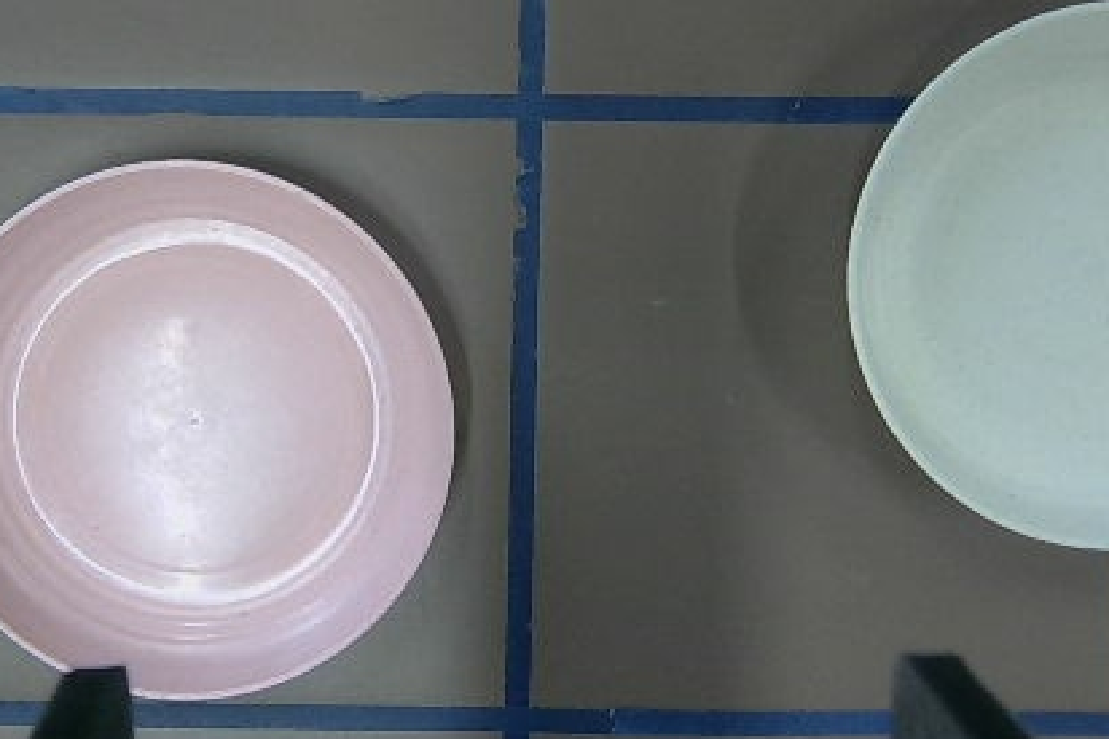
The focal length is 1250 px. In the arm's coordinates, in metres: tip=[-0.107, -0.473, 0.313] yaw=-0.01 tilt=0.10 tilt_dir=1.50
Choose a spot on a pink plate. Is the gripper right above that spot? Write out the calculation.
Pink plate: at (183, 428)
Where the gripper would land: (443, 380)
Offset right in the image ~ -0.101 m
Offset up in the image ~ -0.017 m
Image right, in the arm's axes = (cos(yaw), sin(yaw)) = (cos(-0.01), sin(-0.01)) = (1.000, -0.010)
Image up, in the arm's axes = (-sin(yaw), cos(yaw)) = (0.010, 1.000)
Move = offset right * image right + offset up * image up = -0.101 * (1.000, -0.010) + (-0.017) * (0.010, 1.000) = (-0.101, -0.016) m
Target = tip + move = (-0.107, -0.473) + (-0.101, -0.016) = (-0.208, -0.489) m
Distance to move = sqrt((-0.101)**2 + (-0.016)**2) = 0.102 m
Lined up (within 0.02 m)? 0.102 >= 0.02, so no
